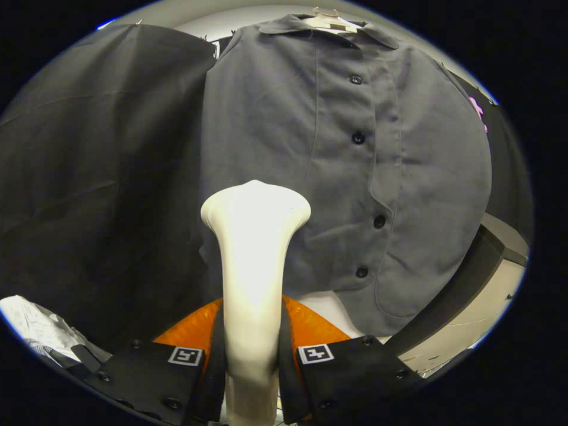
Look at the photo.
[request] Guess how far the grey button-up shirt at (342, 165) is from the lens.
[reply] I'd estimate 7.9 in.
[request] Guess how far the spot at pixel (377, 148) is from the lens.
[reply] I'd estimate 7.4 in.
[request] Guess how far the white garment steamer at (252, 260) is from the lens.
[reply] I'd estimate 4.6 in.
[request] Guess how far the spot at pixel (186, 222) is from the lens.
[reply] I'd estimate 30.6 in.
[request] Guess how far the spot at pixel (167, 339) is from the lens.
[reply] I'd estimate 2.5 in.
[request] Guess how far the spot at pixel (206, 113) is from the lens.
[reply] I'd estimate 8.1 in.
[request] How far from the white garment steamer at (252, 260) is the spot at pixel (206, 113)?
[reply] ~8.7 in
